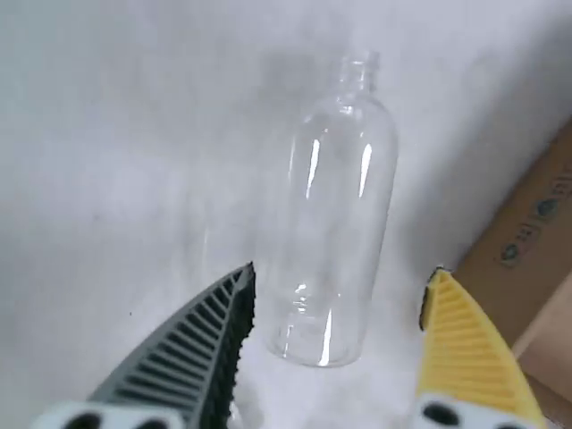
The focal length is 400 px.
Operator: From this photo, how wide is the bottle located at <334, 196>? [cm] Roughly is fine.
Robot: 5 cm.
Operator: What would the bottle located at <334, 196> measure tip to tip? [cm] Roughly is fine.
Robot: 14 cm.
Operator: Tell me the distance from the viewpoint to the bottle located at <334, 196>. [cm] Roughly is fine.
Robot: 17 cm.
